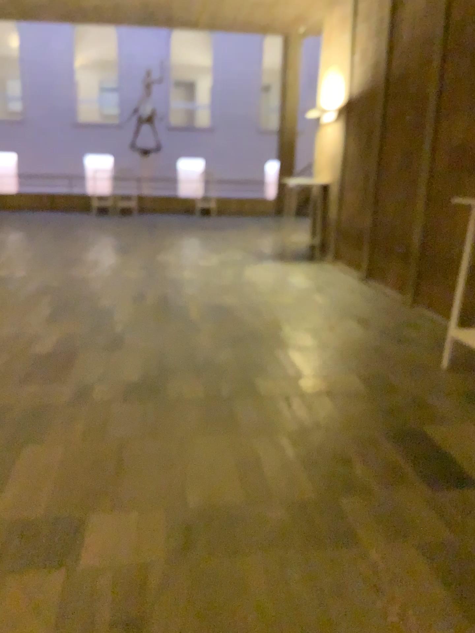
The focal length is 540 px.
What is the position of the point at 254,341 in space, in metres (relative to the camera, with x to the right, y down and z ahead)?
(0.15, 0.26, 4.34)

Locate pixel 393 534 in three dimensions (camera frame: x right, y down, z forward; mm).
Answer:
(604, 865, 2072)

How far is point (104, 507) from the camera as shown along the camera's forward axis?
2172mm

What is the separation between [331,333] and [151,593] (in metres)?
3.14

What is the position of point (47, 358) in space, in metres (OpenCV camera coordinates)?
(-1.34, 0.35, 3.80)

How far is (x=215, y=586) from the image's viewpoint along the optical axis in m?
1.79

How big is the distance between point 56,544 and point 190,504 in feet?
1.74

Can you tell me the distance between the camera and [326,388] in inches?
135

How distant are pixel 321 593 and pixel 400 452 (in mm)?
1082

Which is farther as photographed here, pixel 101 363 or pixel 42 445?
pixel 101 363

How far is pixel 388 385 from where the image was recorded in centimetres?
351

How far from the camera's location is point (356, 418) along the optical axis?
3.04 m

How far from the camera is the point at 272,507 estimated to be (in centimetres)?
221

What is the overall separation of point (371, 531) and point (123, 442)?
4.11ft

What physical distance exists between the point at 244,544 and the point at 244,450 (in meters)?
0.68

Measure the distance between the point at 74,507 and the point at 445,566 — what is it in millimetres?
1424

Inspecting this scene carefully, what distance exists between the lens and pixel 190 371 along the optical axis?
12.0 feet

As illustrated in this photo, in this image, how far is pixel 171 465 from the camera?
8.18 ft

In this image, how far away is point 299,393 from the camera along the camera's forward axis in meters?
3.35
